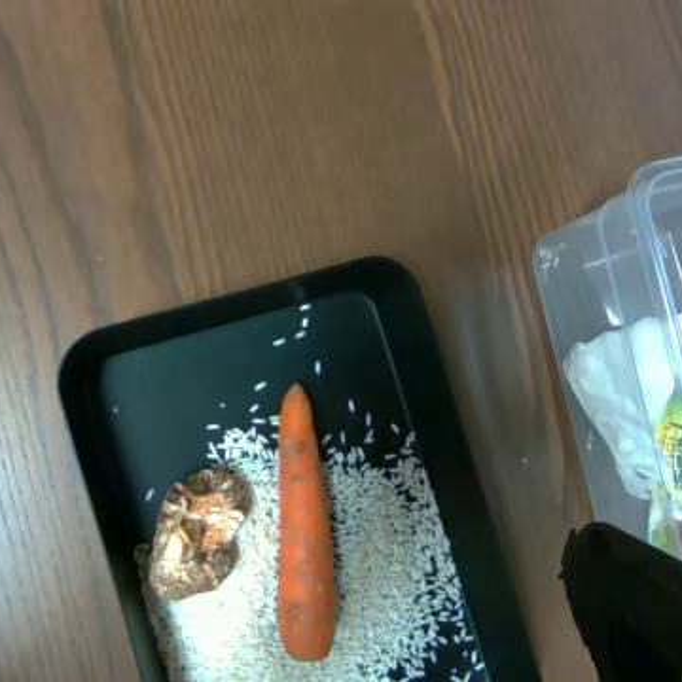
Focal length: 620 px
* **gripper approach offset of the white rice at <396, 576>:** 18cm
* **claw tip to the carrot distance:** 22cm
* **fingertips to the shallow black tray at <179, 362> along approach axis:** 22cm
* **the white rice at <396, 576> vertical displacement from TCP boresight, wrist camera:** 19cm down
